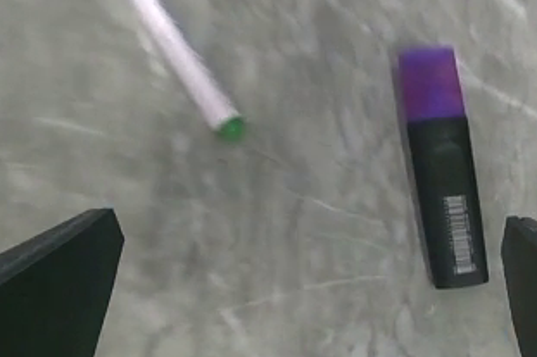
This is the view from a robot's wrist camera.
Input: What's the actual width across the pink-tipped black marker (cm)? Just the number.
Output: 2.7
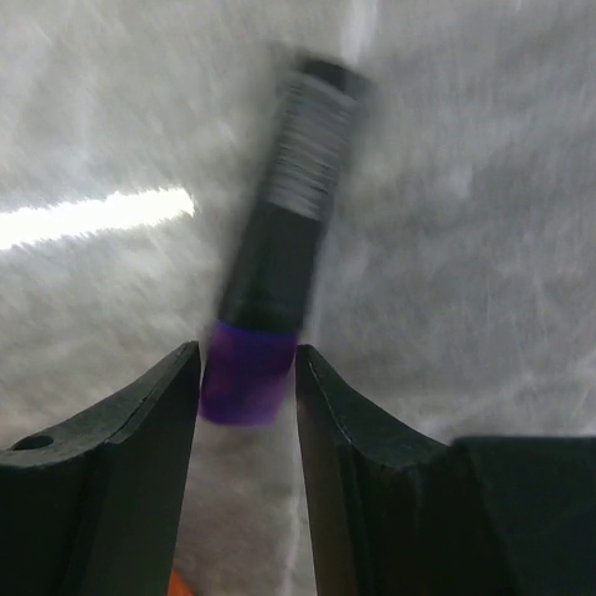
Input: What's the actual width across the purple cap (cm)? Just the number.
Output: 2.5
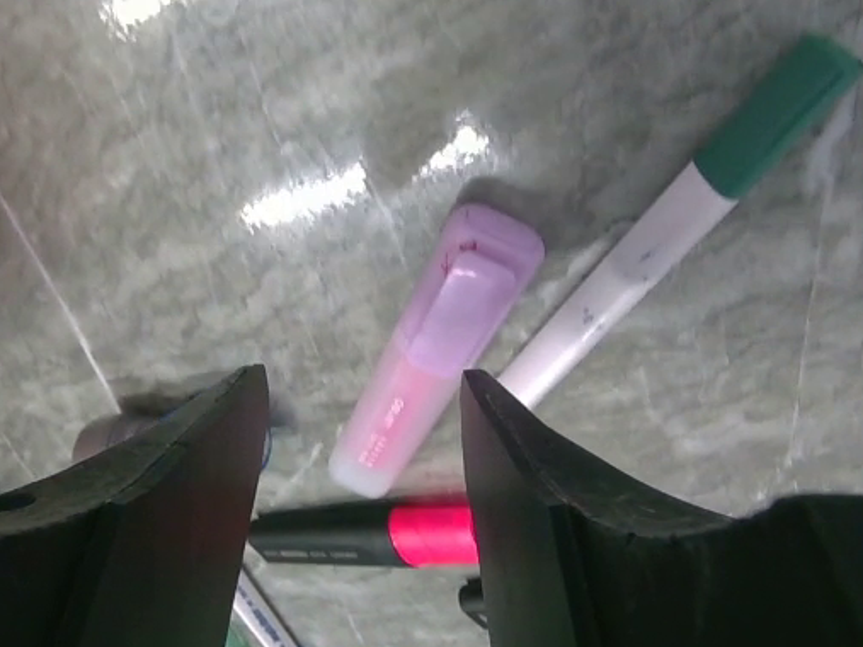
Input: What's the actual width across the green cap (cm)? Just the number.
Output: 1.1
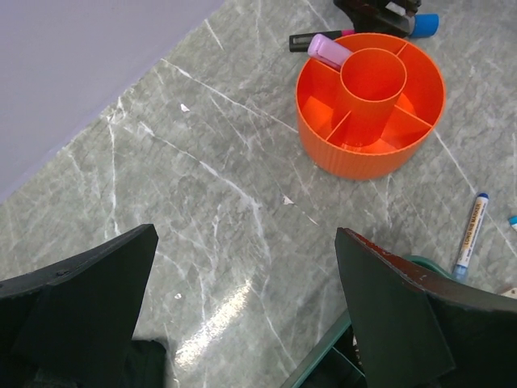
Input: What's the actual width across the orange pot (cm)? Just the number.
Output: 14.7
